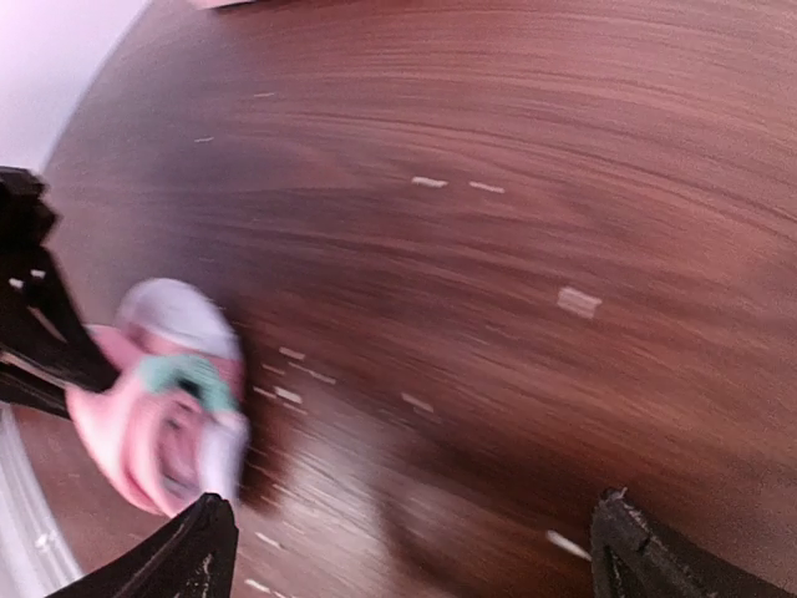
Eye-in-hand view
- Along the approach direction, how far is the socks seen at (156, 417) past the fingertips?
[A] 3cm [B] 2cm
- [A]
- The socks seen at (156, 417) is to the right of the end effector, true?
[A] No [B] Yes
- [A]
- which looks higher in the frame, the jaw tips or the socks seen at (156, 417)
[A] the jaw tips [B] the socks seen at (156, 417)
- [B]
